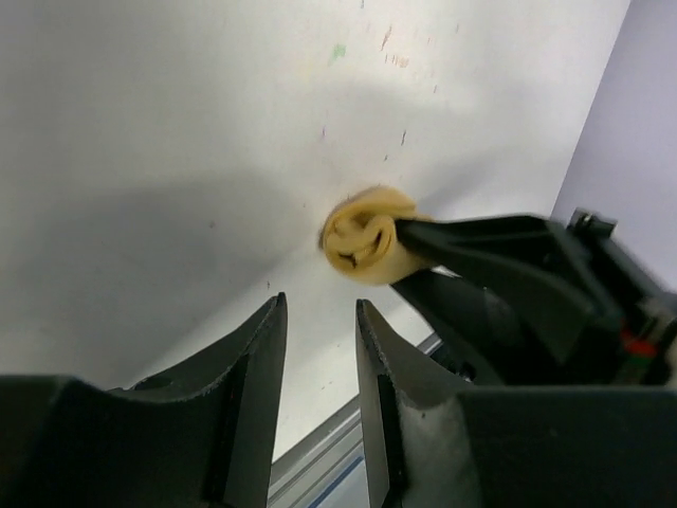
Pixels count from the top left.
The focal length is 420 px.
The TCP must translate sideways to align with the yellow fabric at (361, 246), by 1.6 centimeters right.
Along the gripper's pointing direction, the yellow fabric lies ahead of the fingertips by 3.6 centimeters.
